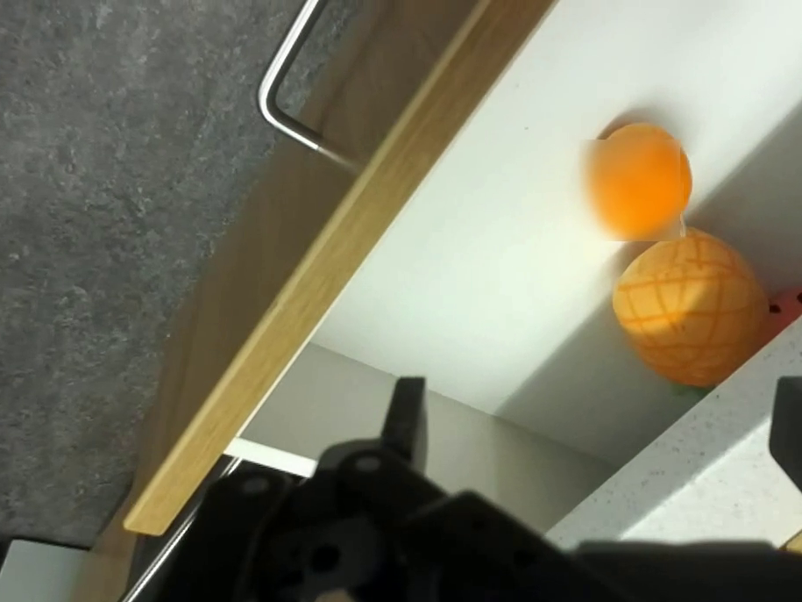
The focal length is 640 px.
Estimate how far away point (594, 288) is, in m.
0.404
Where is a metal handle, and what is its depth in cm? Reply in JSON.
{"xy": [267, 90], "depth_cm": 28.5}
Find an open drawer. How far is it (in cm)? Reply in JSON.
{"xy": [471, 272], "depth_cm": 38.3}
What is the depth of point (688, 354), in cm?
34.5
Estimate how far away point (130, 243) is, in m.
1.122
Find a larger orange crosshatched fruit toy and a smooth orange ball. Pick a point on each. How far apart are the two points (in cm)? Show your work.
Larger orange crosshatched fruit toy: at (689, 307), depth ≈ 33.8 cm
Smooth orange ball: at (642, 180), depth ≈ 31.9 cm
Difference in the image plane ≈ 7.0 cm
Depth difference = 33.8 - 31.9 = 1.9 cm
Total distance = √(difference in the image plane² + depth difference²) = √(7.0² + 1.9²) = 7.3 cm
